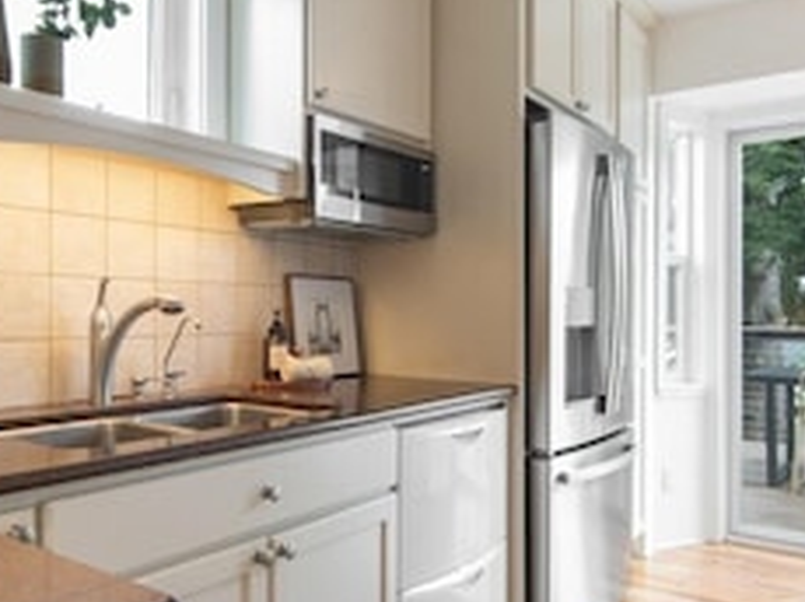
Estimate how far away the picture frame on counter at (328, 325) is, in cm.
256.6
